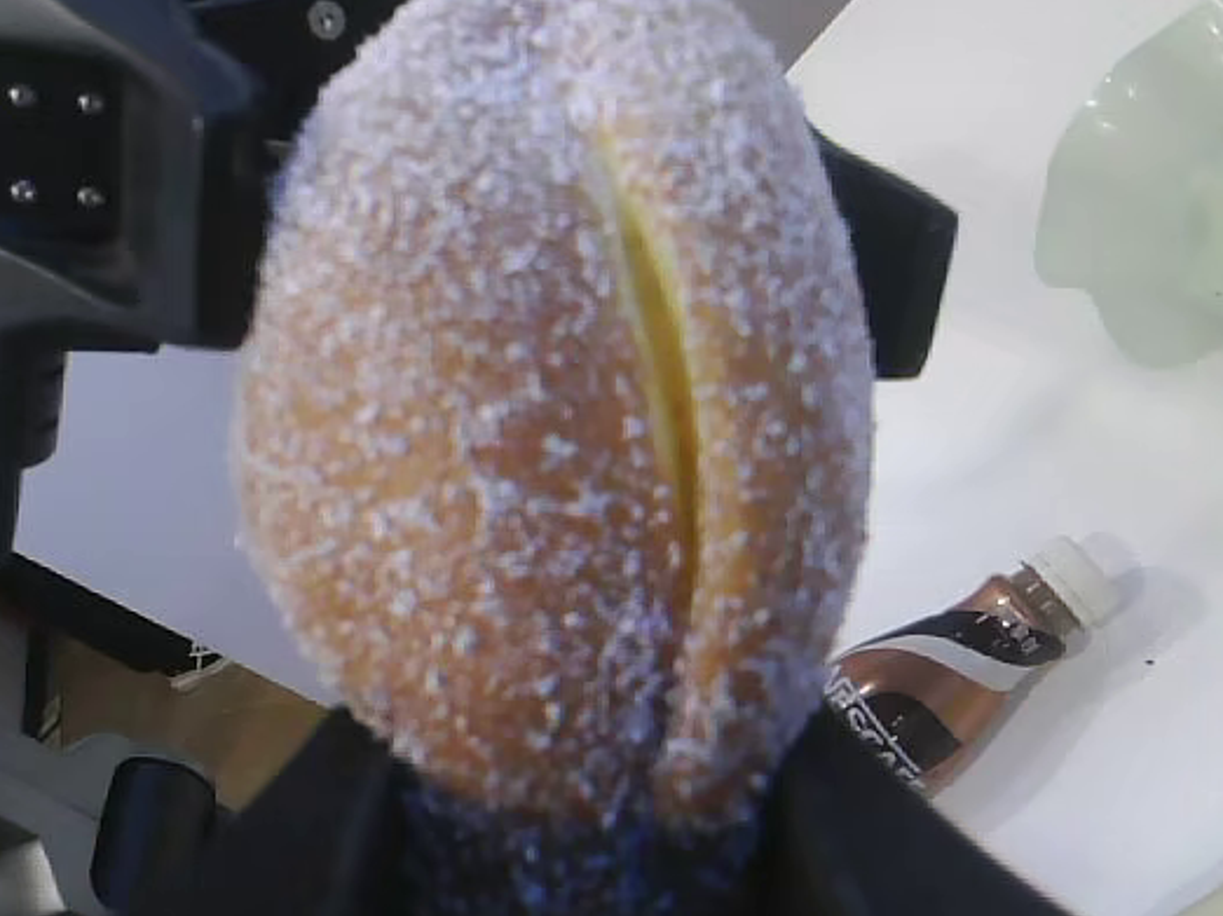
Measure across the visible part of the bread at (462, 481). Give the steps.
Real size ≈ 5.0 cm
Edges: (234, 475), (864, 492)
Size in the image = √((864 − 234)² + (492 − 475)²) = 630 px
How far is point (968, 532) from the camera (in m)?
0.513
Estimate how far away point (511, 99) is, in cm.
8.9
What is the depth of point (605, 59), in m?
0.088
